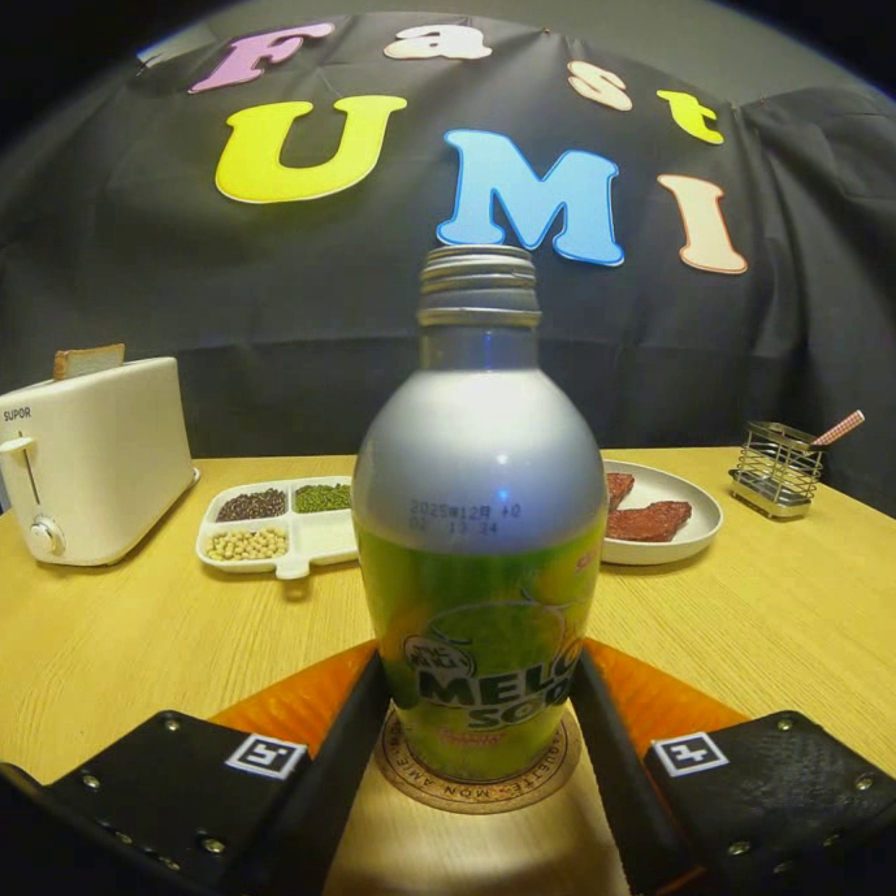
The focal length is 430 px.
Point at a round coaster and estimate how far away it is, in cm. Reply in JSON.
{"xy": [524, 790], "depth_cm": 11.3}
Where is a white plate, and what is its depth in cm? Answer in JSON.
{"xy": [657, 487], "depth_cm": 41.5}
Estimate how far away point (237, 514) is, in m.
0.318
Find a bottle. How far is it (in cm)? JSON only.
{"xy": [477, 467], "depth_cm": 8.0}
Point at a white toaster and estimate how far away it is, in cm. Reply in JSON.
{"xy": [131, 458], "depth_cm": 25.0}
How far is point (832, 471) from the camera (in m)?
0.634
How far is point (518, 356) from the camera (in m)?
0.090
